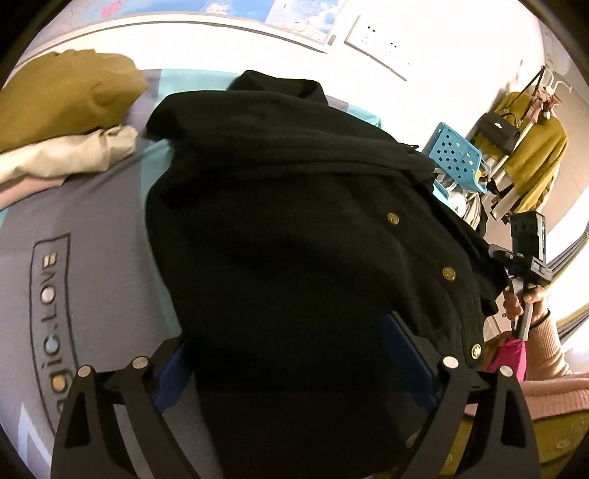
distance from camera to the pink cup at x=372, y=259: No pink cup in this image
lens-to-point x=332, y=259 distance: 5.7 inches
point x=285, y=239 z distance from camera: 5.7 inches
